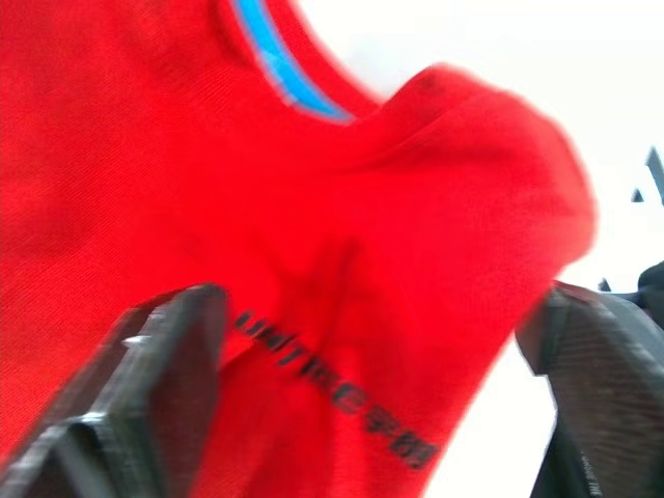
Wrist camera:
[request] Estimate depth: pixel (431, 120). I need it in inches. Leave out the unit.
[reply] 4.1
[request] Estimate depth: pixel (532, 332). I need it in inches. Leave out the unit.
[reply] 3.3
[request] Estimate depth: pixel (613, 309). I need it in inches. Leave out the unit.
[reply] 2.9
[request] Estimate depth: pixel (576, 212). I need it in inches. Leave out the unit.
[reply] 3.3
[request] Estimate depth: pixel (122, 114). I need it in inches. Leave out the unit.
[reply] 4.3
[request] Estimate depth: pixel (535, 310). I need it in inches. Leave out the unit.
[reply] 3.2
